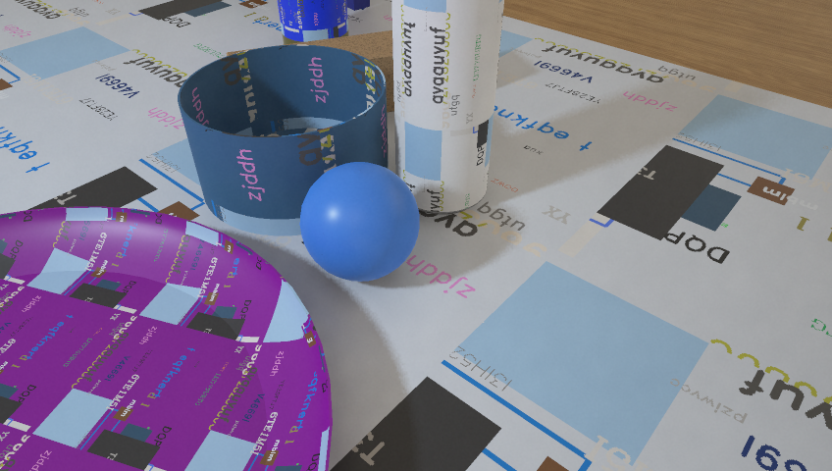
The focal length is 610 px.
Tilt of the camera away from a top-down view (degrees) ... 50
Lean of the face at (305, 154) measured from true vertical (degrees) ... 0
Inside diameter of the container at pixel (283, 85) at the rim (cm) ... 10.9
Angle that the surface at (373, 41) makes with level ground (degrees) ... 0
